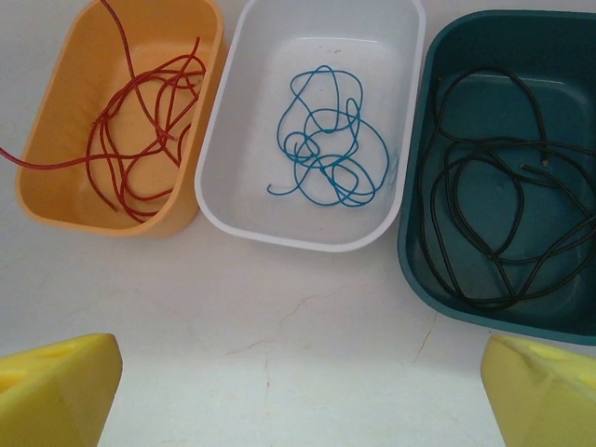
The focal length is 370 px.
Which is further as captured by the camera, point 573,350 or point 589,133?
point 589,133

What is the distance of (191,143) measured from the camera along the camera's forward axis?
300mm

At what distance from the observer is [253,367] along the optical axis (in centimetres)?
31.0

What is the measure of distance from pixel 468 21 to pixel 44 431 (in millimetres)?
352

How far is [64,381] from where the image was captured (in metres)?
0.07

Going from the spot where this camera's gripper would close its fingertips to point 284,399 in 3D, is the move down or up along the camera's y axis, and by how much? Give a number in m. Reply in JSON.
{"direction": "down", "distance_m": 0.111}

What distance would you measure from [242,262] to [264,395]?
4.51 inches

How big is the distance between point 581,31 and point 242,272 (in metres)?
0.34

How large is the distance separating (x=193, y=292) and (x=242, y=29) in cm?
24.2

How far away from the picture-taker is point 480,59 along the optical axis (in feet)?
1.06

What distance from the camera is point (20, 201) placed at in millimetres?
312

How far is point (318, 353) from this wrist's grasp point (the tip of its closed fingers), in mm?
224

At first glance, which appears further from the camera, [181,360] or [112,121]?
[112,121]

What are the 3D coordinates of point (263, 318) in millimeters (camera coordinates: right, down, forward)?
(-29, 82, 319)

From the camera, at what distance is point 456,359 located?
0.938ft

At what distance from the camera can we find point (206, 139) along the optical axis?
0.981ft

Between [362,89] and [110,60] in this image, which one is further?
[110,60]

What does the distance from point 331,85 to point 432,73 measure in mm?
97

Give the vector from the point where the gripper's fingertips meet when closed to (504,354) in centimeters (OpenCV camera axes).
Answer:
(4.7, -0.3, -0.9)

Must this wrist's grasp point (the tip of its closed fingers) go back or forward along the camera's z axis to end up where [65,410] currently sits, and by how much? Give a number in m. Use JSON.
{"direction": "back", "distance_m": 0.019}

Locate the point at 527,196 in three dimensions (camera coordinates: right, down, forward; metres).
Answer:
(0.196, -0.023, 0.307)

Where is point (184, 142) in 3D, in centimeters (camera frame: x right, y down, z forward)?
(-11.4, -8.3, 37.5)

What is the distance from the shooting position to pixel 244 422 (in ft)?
0.98

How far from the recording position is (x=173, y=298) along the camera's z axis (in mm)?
337

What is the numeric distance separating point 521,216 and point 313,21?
0.27m

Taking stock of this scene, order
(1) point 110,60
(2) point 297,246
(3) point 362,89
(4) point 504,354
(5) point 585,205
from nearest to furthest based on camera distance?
(4) point 504,354 → (2) point 297,246 → (5) point 585,205 → (3) point 362,89 → (1) point 110,60

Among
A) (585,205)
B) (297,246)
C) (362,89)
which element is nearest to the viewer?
(297,246)
